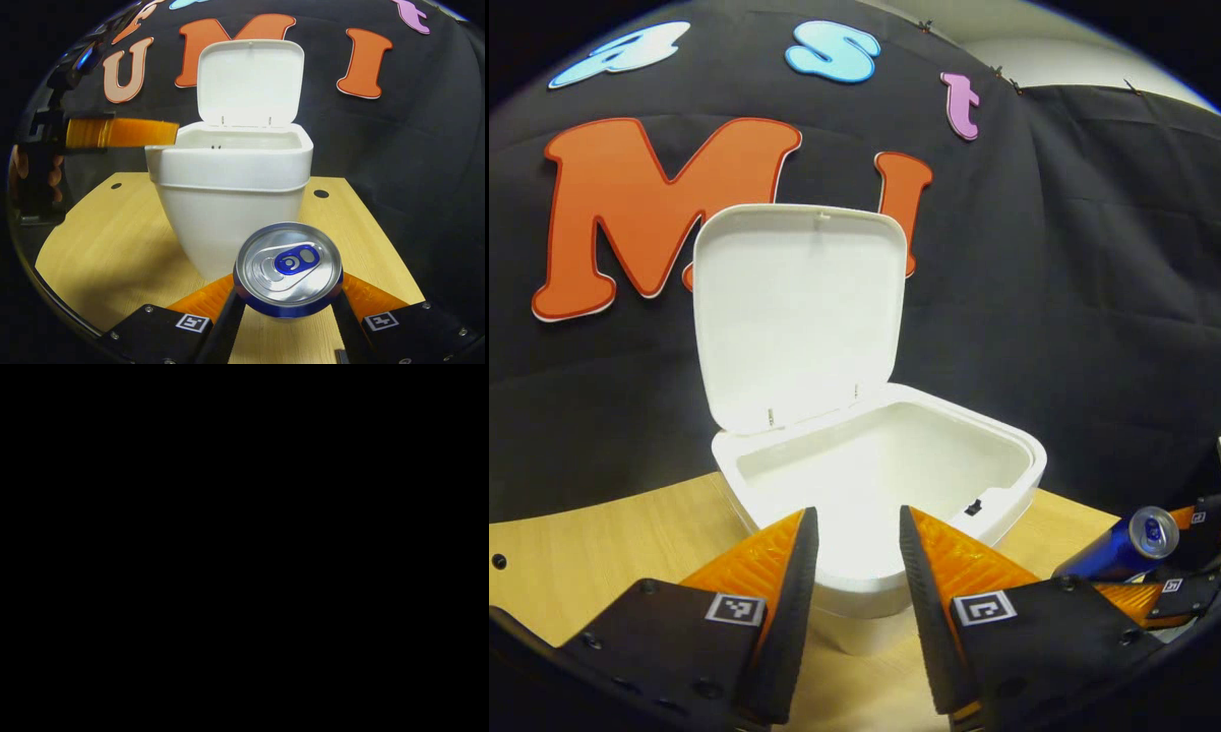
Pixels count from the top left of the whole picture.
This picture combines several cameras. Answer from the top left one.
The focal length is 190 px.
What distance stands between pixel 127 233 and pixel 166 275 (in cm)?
17.8

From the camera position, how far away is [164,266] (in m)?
0.300

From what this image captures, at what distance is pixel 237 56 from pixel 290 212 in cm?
28.2

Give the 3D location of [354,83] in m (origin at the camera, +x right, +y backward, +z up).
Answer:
(0.294, -0.401, 0.331)

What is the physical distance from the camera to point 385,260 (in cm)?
25.9

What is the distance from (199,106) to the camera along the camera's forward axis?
11.80 inches

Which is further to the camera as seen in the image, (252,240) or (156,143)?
(156,143)

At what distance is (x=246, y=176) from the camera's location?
152mm

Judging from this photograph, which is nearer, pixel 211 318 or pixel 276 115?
pixel 211 318

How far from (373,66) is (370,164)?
39.0 centimetres

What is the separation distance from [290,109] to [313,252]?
0.248 metres

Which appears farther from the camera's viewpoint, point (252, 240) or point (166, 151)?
point (166, 151)

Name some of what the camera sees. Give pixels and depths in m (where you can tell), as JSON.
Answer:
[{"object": "wooden worktop", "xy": [100, 240]}, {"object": "pop can", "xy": [288, 268], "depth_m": 0.093}]

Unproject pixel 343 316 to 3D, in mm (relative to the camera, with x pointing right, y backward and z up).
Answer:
(50, -68, -85)

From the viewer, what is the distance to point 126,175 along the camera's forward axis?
70.4cm

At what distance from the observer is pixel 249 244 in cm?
10.7

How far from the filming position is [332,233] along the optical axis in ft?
1.183

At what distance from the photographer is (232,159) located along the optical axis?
0.484 ft
